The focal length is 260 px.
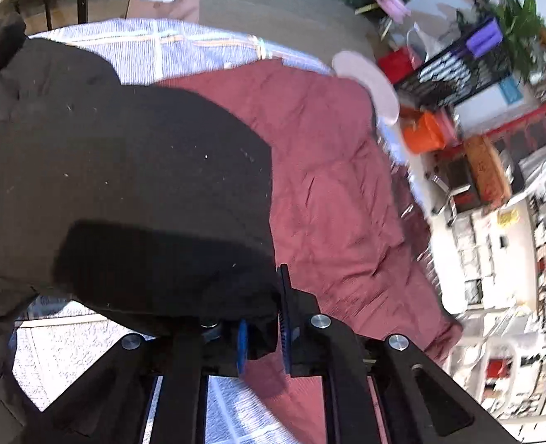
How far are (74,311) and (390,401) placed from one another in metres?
0.208

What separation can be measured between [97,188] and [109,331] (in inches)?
4.62

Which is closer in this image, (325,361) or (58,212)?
(325,361)

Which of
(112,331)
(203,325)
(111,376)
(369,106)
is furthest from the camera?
(369,106)

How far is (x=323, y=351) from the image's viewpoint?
0.222 feet

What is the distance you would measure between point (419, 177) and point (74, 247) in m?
2.095

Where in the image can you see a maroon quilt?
(328, 186)

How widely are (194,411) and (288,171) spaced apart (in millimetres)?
207

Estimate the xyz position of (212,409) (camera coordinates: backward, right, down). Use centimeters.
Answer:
(-16.6, -4.8, 15.7)

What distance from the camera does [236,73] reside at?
220 millimetres

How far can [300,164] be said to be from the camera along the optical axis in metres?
0.236

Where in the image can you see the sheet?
(165, 41)

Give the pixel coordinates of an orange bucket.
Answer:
(424,132)

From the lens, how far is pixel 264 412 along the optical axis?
18.4 centimetres

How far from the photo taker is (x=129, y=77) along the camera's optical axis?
0.713 ft

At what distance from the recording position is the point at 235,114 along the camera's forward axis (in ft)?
0.695

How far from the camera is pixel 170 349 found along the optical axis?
0.067 meters

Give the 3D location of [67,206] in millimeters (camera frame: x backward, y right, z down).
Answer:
(-100, -106, -7)

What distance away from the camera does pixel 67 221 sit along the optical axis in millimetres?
98

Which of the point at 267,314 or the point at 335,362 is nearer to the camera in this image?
the point at 335,362
